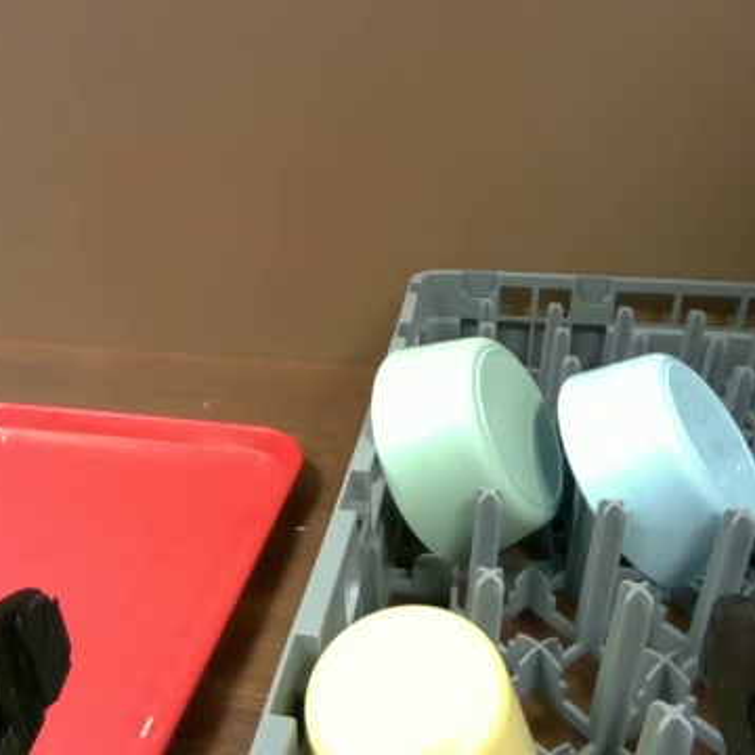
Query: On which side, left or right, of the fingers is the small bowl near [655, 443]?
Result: right
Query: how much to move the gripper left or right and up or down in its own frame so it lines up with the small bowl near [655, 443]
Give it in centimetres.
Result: right: 12.0 cm and down: 8.1 cm
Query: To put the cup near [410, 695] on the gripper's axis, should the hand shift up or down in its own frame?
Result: down
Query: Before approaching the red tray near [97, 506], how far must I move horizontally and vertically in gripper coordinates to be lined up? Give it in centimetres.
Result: left: 18.5 cm and down: 18.8 cm
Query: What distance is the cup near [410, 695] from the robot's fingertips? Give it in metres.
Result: 0.103 m
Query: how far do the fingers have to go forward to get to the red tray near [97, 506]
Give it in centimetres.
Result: 29.0 cm
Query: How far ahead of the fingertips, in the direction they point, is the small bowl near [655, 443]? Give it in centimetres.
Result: 19.0 cm
